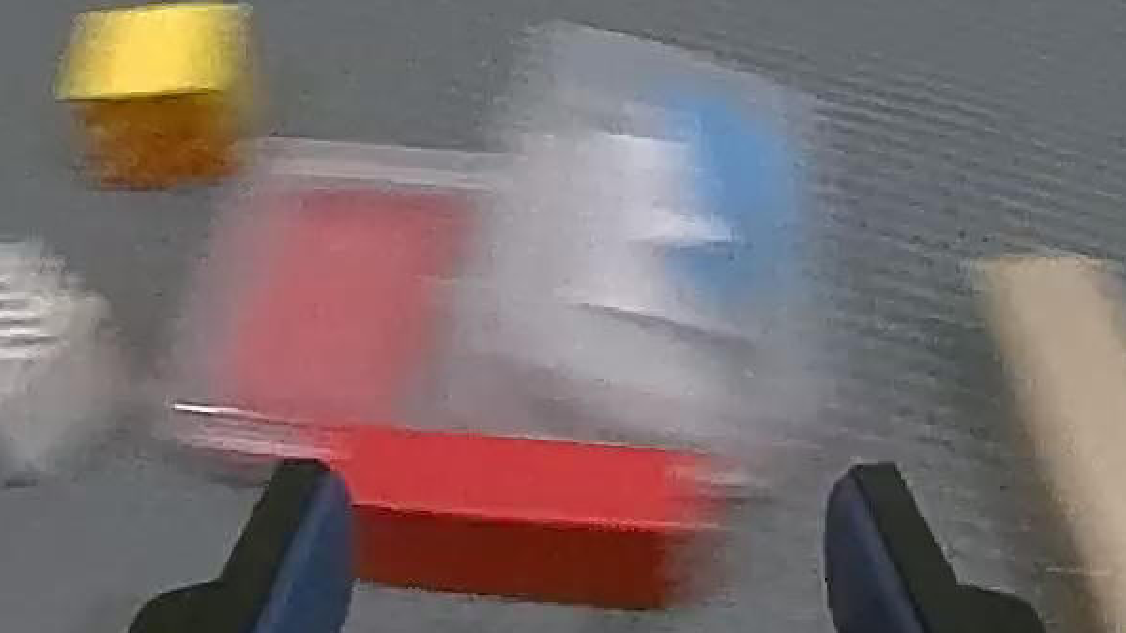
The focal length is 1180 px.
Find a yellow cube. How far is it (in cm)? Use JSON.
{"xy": [155, 84], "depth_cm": 25.4}
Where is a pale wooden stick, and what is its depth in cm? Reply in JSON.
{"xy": [1109, 437], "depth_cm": 19.6}
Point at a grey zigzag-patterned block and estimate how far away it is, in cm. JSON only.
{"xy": [4, 359], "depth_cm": 20.5}
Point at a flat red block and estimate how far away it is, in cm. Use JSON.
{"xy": [526, 513], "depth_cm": 18.1}
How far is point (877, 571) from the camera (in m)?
0.10
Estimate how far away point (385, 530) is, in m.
0.19
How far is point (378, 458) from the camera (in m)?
0.19
